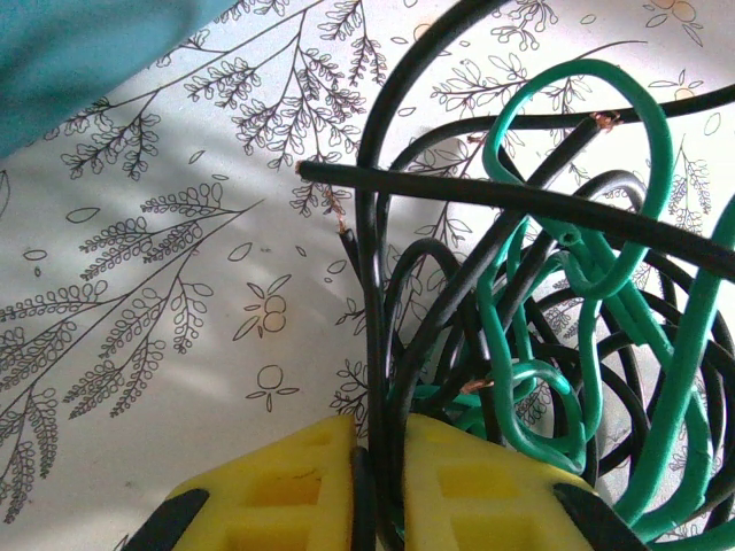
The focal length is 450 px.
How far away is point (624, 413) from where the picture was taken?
11.6cm

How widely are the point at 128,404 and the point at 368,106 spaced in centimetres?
9.5

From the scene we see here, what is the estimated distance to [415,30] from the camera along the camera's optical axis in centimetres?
13.4

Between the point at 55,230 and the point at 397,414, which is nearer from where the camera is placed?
the point at 397,414

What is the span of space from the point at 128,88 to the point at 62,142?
2.1 cm

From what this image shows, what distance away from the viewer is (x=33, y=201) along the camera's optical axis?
102 mm

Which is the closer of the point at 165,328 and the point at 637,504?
the point at 637,504

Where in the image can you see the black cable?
(377, 344)

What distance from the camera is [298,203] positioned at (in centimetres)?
11.4

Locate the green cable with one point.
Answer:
[597,71]

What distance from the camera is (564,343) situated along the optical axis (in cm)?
11.7

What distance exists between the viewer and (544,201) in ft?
0.185

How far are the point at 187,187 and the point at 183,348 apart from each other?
0.128 ft

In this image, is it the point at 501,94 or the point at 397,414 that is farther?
the point at 501,94

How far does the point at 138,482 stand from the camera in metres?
0.092

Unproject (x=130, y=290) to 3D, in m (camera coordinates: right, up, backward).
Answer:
(-0.055, -0.003, -0.101)

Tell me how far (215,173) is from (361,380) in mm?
62

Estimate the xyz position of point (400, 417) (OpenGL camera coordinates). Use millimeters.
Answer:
(5, -24, -77)

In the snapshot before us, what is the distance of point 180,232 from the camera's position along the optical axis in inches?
4.18
